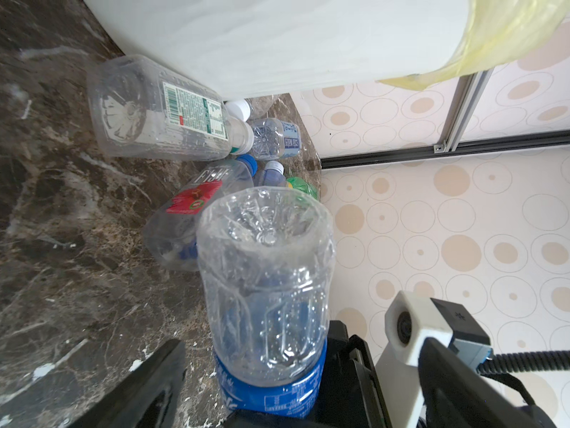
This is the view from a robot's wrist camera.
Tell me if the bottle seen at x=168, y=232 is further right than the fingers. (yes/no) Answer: no
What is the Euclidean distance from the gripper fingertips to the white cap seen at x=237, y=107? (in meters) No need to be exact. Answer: 0.29 meters
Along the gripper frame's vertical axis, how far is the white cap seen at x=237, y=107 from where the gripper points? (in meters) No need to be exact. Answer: up by 0.06 meters
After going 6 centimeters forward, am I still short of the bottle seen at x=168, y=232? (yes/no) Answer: yes
